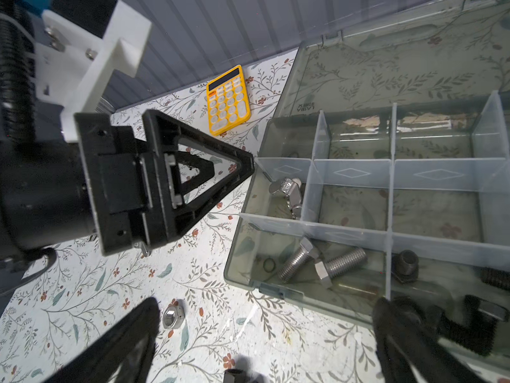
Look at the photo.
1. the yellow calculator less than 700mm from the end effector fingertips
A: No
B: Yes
B
